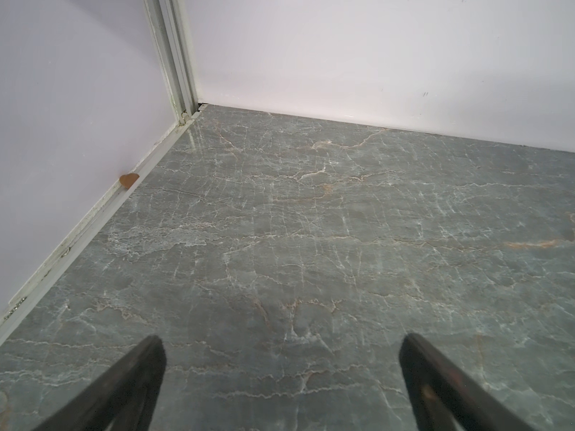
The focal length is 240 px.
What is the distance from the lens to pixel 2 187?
202 millimetres

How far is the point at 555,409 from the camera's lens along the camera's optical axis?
0.16 metres

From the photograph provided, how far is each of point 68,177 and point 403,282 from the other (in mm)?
357

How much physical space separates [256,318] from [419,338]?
126mm

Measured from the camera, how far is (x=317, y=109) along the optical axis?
0.41m

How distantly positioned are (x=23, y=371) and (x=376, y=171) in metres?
0.36

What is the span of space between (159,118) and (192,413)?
37.9 cm

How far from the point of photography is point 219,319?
18.6 centimetres

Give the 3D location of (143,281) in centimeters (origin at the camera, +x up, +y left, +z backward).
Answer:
(-5.3, 12.3, -20.2)

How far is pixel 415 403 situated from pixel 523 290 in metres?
0.20

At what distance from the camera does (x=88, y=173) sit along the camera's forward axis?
279 mm

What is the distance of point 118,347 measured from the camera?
0.557ft

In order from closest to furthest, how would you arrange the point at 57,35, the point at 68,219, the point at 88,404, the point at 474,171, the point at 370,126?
the point at 88,404 → the point at 57,35 → the point at 68,219 → the point at 474,171 → the point at 370,126

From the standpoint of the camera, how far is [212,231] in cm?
23.8

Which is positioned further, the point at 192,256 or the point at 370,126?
the point at 370,126

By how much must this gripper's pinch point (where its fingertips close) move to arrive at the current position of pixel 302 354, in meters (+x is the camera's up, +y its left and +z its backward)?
(-0.043, -0.014, -0.079)

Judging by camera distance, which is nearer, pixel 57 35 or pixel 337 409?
pixel 337 409

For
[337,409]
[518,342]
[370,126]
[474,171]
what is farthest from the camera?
[370,126]

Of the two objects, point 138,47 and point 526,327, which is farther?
point 138,47

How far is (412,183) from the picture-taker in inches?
11.79

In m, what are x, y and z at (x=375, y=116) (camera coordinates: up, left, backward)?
(0.155, -0.145, -0.409)

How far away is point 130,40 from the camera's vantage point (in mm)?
311

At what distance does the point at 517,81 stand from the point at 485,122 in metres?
0.06

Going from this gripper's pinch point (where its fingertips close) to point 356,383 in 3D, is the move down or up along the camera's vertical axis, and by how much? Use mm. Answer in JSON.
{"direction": "down", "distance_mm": 56}

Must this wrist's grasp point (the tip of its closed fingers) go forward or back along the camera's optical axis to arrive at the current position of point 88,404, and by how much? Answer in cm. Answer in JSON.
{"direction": "back", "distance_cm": 3.5}

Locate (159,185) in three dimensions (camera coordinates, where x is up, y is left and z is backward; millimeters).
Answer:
(33, 150, -276)

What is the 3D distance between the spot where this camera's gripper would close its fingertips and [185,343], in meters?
0.11
